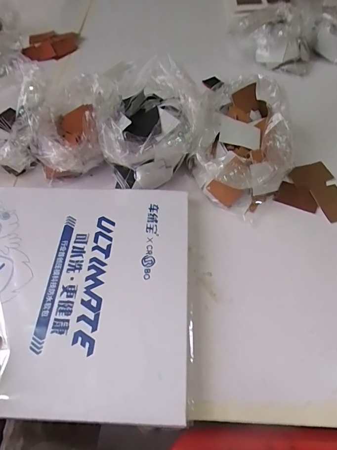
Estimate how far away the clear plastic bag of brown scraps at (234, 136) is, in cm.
50.3
